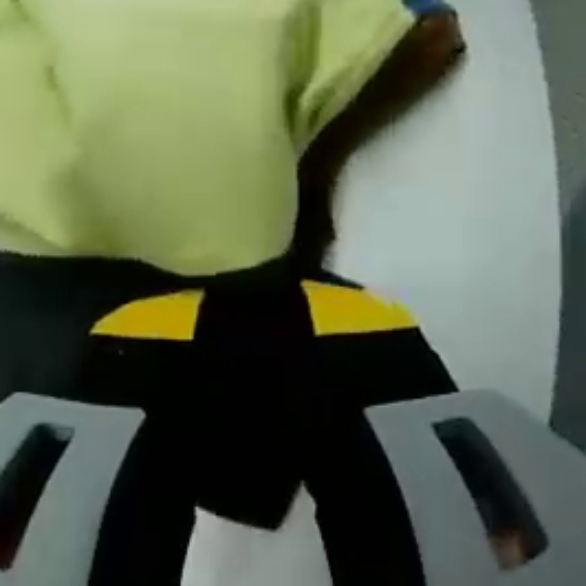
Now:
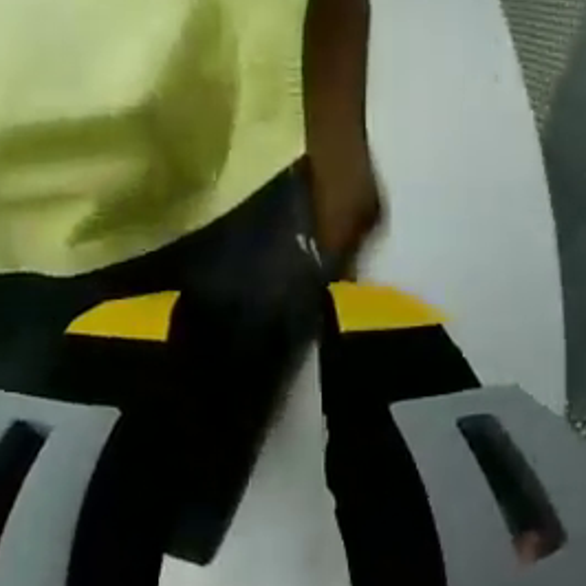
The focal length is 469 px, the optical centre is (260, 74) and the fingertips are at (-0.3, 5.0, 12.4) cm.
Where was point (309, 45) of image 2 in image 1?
[377, 98]
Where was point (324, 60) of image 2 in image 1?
[389, 114]
